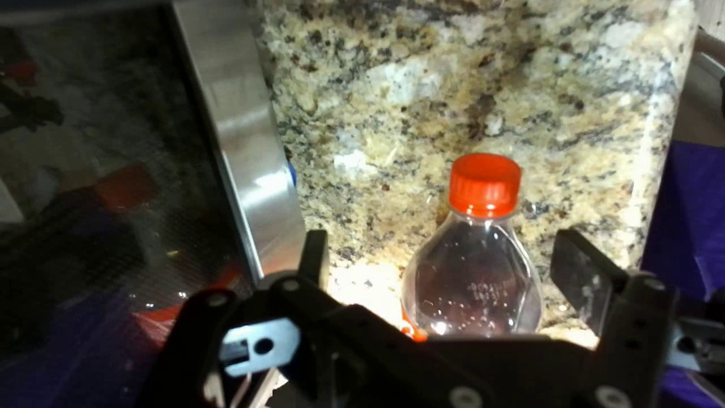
### How far should the jaws open to grab the orange-red cap at pixel (484, 171)? Measure in cm. Number only.
2.8

